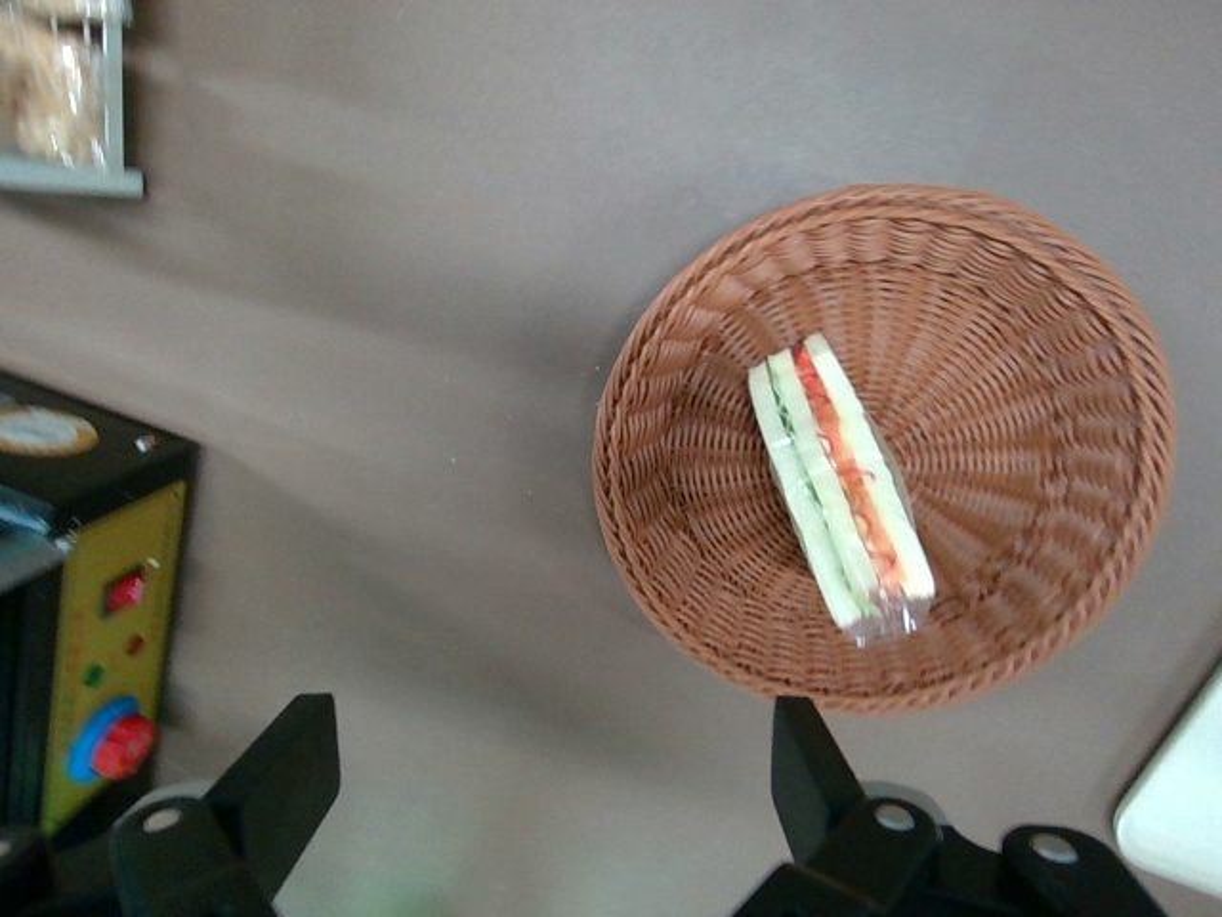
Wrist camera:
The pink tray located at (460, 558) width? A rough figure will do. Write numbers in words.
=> not visible
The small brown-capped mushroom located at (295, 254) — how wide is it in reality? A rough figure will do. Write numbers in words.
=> not in this picture
